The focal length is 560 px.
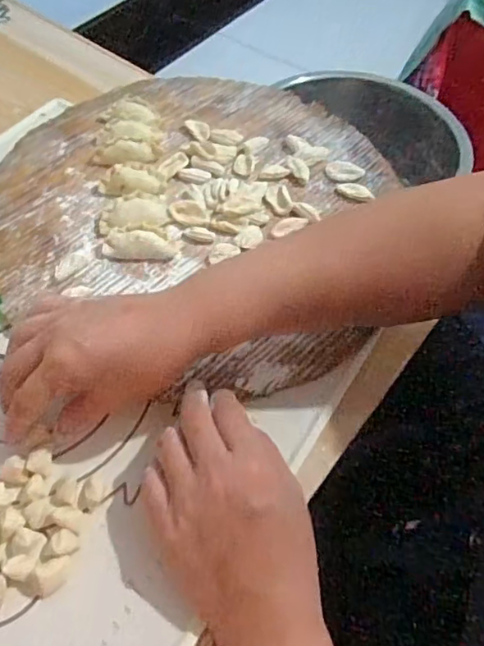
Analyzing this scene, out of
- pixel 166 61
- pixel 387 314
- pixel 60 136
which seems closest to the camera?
pixel 387 314

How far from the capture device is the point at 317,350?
0.413 metres

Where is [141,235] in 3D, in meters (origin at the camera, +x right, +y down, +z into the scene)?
(-0.080, -0.070, 0.436)

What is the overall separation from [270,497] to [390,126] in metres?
0.648

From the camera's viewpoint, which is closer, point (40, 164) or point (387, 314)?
point (387, 314)

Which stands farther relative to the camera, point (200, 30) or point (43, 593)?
point (200, 30)

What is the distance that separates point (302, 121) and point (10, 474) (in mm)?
402

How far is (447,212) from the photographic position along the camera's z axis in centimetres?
35.0

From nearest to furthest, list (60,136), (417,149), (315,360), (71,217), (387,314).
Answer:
(387,314) → (315,360) → (71,217) → (60,136) → (417,149)

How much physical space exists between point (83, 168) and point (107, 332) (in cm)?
23.0

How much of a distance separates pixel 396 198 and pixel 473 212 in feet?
0.149

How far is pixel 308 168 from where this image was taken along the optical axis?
19.55 inches

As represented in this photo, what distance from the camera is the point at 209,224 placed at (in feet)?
1.514

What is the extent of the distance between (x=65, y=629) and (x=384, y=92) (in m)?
0.735

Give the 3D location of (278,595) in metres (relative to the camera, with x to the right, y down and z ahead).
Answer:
(0.017, 0.137, 0.313)

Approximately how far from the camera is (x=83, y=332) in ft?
1.071

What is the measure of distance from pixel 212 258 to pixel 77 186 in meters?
0.146

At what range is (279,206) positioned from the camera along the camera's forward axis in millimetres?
479

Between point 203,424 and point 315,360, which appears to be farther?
point 315,360

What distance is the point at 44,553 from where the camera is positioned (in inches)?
13.34

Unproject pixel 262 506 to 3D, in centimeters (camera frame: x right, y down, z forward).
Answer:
(1.0, 9.4, 31.3)

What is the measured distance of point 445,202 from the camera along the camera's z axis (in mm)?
350

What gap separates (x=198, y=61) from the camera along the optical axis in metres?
1.601
